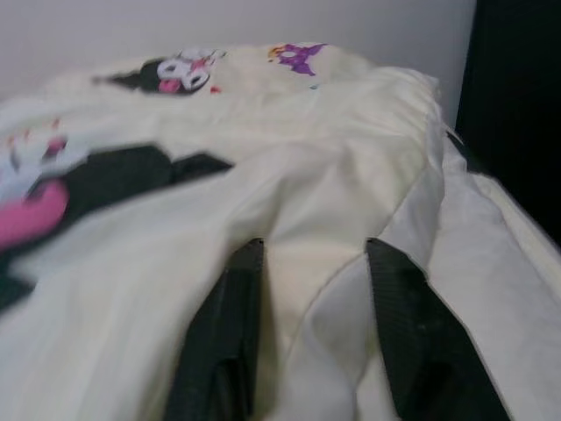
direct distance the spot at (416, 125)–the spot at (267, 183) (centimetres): 12.0
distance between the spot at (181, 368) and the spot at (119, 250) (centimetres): 6.3
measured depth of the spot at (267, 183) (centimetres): 12.8
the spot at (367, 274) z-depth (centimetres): 11.0
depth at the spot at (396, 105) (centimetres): 22.5
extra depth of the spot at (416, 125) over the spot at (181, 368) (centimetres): 13.8
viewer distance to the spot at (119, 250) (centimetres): 11.7
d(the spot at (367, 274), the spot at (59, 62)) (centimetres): 96.8
